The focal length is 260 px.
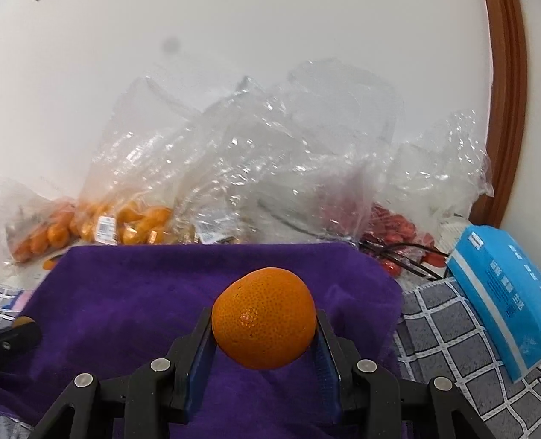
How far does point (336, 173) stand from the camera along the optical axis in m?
0.23

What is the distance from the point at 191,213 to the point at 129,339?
0.16m

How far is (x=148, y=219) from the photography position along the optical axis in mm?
311

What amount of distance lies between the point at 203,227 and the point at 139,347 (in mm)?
148

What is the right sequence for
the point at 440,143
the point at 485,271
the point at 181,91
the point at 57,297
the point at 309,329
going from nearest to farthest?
the point at 309,329, the point at 485,271, the point at 57,297, the point at 440,143, the point at 181,91

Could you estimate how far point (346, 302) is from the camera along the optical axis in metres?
0.18

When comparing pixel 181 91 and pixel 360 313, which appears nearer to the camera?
pixel 360 313

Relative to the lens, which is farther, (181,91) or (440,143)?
(181,91)

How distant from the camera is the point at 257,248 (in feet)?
0.83

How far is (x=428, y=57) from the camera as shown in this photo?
30.4cm

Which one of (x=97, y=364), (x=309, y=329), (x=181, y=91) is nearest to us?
(x=309, y=329)

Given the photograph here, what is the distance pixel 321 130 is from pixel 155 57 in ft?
0.96

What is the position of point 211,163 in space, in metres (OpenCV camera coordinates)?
(-0.067, -0.065, 0.294)

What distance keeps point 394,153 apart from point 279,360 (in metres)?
0.37

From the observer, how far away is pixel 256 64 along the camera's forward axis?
320 millimetres

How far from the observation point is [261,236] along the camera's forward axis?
0.28 metres

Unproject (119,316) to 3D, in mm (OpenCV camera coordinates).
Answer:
(-145, 90, 209)

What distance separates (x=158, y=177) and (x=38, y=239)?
0.24 m

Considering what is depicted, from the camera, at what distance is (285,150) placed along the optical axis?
23.9cm

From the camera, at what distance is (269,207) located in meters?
0.27

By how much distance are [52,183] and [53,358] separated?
36.7 cm

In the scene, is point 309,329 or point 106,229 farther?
point 106,229

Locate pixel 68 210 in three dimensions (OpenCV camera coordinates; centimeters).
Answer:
(-33.7, -2.6, 34.8)
